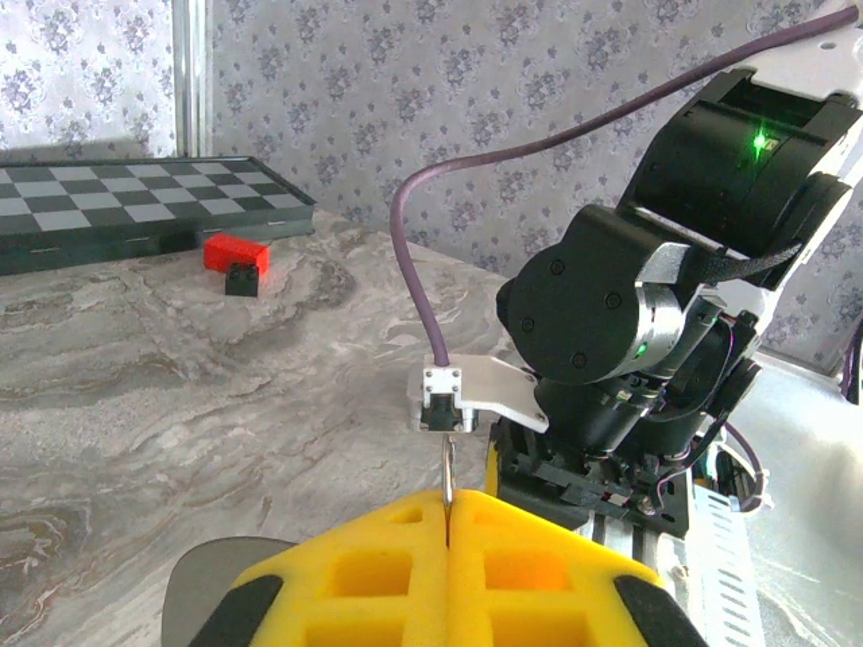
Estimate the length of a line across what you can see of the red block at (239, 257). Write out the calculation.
Actual span: about 6.8 cm
Endpoints: (203, 248), (267, 265)
Span in the image = sqrt((267 - 203)^2 + (265 - 248)^2) = 66 px
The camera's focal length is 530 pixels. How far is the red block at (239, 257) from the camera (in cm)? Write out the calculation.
Distance from the camera = focal length * actual span / span in the image = 530 * 6.8 / 66 = 54.6 cm
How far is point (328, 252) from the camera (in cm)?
66.2
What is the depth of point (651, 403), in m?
0.279
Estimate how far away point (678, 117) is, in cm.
25.5
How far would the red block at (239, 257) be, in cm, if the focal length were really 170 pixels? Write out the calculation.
Distance from the camera = focal length * actual span / span in the image = 170 * 6.8 / 66 = 17.5 cm
